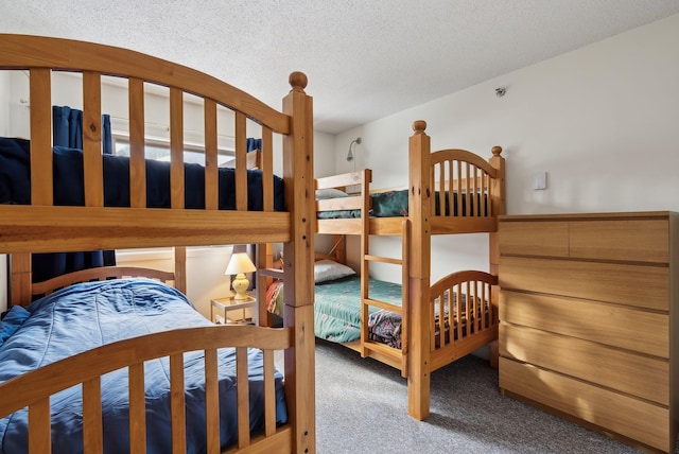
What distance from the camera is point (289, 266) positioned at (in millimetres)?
1220

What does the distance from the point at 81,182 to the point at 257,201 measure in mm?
493

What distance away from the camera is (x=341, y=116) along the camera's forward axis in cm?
358

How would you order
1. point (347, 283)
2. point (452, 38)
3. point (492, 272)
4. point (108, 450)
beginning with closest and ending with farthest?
point (108, 450) → point (452, 38) → point (492, 272) → point (347, 283)

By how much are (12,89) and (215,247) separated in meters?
1.98

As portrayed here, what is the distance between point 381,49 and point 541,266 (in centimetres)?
177

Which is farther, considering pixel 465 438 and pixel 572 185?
pixel 572 185

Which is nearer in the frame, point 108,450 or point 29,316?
point 108,450

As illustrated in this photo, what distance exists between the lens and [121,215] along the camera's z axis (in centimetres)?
87

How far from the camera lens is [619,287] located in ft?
5.58

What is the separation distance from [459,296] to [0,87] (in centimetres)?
340

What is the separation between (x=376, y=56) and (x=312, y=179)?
154 centimetres

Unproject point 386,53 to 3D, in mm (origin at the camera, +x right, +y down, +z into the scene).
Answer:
(332, -1219, 2260)

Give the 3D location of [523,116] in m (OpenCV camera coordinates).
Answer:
(1.44, -0.87, 2.51)

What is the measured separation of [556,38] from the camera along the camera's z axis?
211cm

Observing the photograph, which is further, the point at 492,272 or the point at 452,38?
the point at 492,272

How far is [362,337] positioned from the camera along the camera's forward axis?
2.28 m

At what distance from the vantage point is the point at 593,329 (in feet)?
5.86

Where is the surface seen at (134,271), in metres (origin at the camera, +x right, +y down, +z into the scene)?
(-1.71, 0.37, 2.67)

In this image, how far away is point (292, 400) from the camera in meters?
1.22

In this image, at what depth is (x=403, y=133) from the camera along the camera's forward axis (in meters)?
3.41

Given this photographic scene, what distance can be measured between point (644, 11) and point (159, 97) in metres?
3.67

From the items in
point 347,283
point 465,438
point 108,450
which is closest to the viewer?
point 108,450
